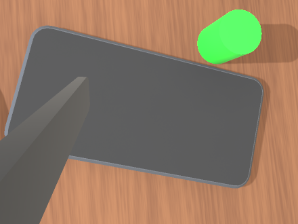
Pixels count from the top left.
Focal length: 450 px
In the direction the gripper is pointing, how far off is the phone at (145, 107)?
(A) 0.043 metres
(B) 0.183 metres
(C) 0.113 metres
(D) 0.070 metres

(C)

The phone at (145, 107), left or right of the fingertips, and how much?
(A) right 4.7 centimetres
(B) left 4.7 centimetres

(B)

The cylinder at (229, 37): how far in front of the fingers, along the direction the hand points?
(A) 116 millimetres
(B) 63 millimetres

(A)

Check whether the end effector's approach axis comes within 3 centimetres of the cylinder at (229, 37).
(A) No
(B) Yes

(B)

